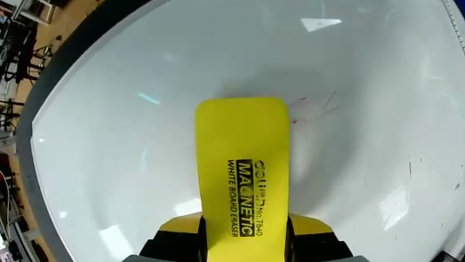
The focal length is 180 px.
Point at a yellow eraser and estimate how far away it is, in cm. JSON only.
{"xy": [242, 134], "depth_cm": 8.8}
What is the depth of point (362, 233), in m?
0.12
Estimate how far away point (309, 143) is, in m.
0.12
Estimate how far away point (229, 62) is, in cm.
12.1
